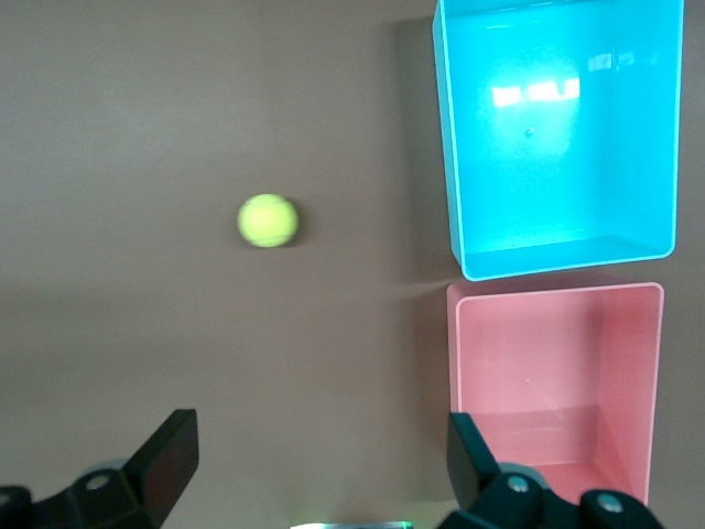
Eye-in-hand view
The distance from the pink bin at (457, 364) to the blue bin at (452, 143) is 25.9 centimetres.
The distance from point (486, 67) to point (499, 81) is 2.4 centimetres.
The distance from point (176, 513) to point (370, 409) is 35.4 centimetres.
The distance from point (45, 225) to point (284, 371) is 38.4 centimetres.
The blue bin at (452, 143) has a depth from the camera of 46.3 centimetres.
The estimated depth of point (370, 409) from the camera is 62.7 centimetres.
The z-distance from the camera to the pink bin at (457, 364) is 51.8 centimetres.
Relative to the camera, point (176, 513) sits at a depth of 66.5 centimetres.
